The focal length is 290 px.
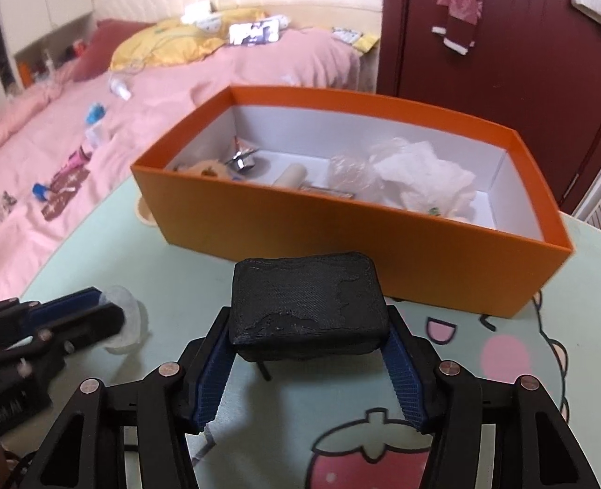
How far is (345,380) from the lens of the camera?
131 millimetres

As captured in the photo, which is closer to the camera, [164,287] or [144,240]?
[164,287]

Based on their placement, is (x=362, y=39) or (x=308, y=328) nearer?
(x=308, y=328)

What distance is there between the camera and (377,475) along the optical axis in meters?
0.10

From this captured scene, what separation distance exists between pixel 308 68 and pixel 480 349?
1.945 ft

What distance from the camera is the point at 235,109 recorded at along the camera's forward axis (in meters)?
0.23

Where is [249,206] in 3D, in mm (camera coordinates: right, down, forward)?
(-24, -18, 133)

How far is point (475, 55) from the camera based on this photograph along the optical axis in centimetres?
56.3

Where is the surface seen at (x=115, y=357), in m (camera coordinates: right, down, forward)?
(-0.111, 0.068, 0.137)

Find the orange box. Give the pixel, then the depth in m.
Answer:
(355, 219), 0.118 m

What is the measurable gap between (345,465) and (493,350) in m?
0.10

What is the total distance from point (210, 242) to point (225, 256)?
0.01m

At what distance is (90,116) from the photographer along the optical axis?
50.4 centimetres

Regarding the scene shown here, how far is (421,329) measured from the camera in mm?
146

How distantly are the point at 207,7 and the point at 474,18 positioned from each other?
3.036 feet

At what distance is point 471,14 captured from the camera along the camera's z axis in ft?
1.40

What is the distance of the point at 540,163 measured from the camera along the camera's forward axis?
0.66 meters

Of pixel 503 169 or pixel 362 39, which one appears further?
pixel 362 39
